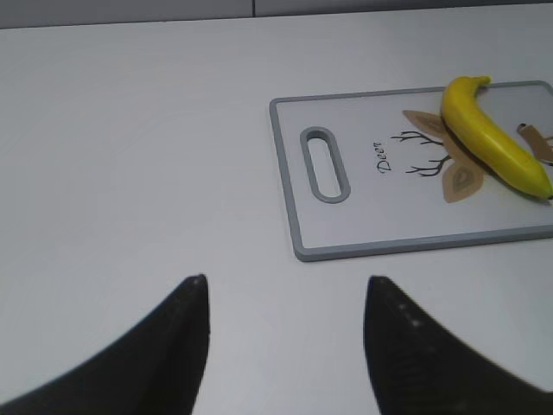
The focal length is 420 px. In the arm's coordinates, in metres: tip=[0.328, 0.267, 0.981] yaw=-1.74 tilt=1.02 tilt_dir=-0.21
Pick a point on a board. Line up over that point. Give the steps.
Board: pixel (285, 173)
Spot straight below the gripper: below the picture
Error right in the picture ≈ 0.017 m
Error up in the picture ≈ 0.241 m
Picture right, in the arm's axes = (cos(yaw), sin(yaw)) = (cos(-1.74), sin(-1.74)) = (-0.168, -0.986)
Picture up, in the arm's axes = (-sin(yaw), cos(yaw)) = (0.986, -0.168)
Move = error right · picture right + error up · picture up = 0.017 · (-0.168, -0.986) + 0.241 · (0.986, -0.168) = (0.235, -0.057) m
New position = tip + move = (0.328, 0.267) + (0.235, -0.057) = (0.563, 0.210) m
Distance to move = √(0.235² + (-0.057)²) = 0.242 m
Lined up already (within 0.02 m)? 0.242 ≥ 0.02, so no
